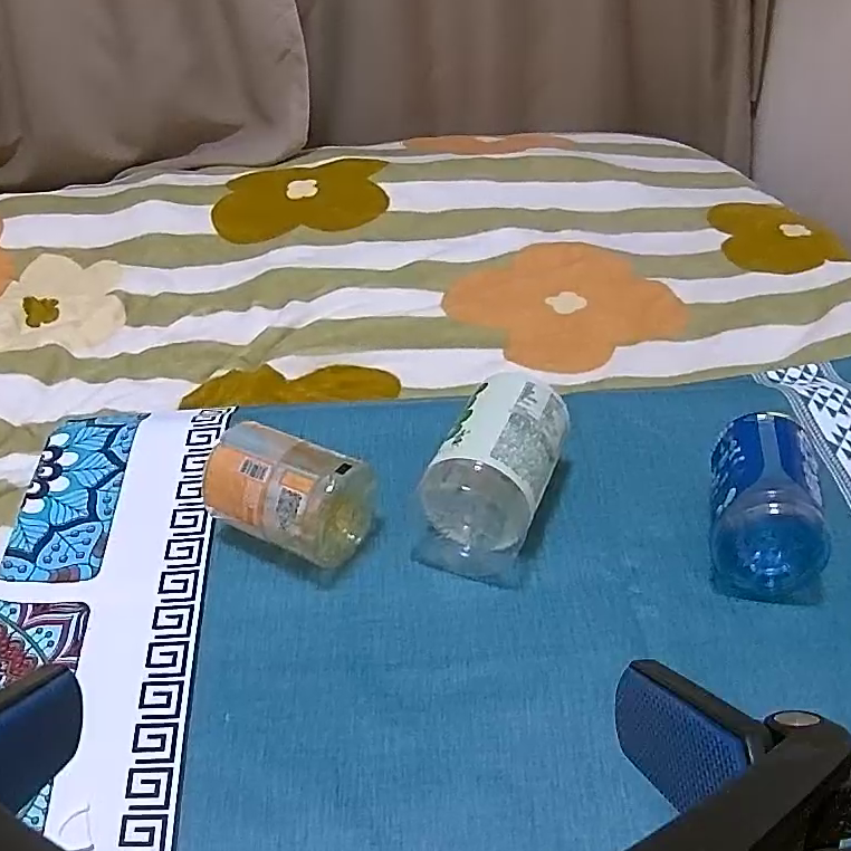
Would denying that the white-green label cup at pixel (x=495, y=471) is to the right of the orange-label cup at pixel (x=294, y=494) be a mistake?
Yes
Reading the picture like a line of English text, which of the blue cup at pixel (x=768, y=505) or the white-green label cup at pixel (x=495, y=471) would you reach last?
The blue cup
If the hand sits mid-frame, which side of it, right or left, has less room to spare because of the blue cup at pixel (x=768, y=505)?
Right
